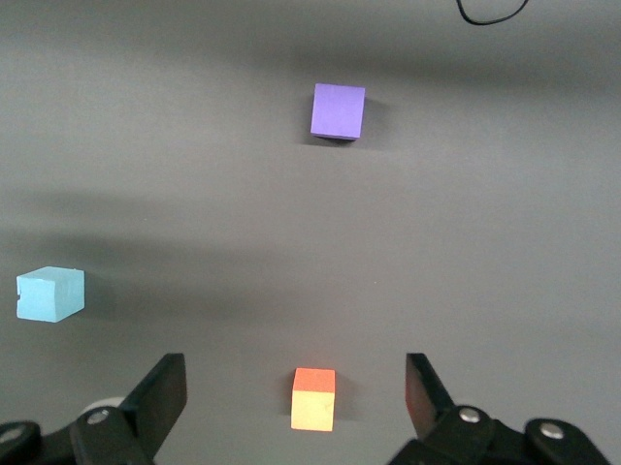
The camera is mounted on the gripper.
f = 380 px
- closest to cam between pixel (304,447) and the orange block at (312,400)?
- The orange block at (312,400).
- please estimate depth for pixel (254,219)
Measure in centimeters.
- 54.9 cm.
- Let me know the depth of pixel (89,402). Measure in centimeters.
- 61.9 cm.
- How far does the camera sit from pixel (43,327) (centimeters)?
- 59.9 cm.
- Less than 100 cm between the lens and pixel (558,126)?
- Yep.
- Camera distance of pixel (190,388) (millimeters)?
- 604 mm.
